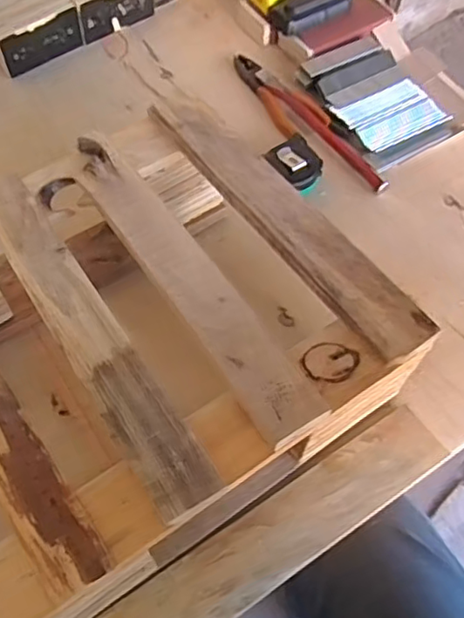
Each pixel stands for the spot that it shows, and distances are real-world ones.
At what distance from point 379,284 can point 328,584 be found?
1.010 feet

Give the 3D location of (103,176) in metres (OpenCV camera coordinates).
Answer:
(-0.118, -0.120, 0.540)

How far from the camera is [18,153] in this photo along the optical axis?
0.74m

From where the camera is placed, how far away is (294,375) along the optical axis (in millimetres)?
448

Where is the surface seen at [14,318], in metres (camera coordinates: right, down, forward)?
(-0.224, 0.010, 0.594)

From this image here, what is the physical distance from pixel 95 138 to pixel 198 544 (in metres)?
0.39

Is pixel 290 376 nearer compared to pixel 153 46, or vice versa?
pixel 290 376

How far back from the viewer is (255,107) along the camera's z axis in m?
0.79

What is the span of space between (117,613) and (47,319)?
243 mm

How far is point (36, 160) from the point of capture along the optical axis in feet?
2.41

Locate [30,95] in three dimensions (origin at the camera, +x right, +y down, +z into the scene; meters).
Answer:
(-0.274, -0.288, 0.801)

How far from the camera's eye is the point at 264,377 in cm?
43.9

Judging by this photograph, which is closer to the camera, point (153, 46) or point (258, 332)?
point (258, 332)

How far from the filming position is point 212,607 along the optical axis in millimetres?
459

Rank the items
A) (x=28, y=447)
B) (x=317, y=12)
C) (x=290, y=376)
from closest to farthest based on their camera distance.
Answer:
(x=28, y=447) → (x=290, y=376) → (x=317, y=12)

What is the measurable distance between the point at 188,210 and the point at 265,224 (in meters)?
0.15

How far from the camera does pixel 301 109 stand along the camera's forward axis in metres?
0.77

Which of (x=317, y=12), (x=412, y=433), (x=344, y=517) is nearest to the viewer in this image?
(x=344, y=517)

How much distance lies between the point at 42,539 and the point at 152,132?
401 millimetres

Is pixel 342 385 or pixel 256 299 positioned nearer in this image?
pixel 342 385

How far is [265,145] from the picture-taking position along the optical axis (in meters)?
0.76

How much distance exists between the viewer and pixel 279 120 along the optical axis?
0.78 m

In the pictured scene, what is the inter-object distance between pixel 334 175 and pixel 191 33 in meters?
0.33
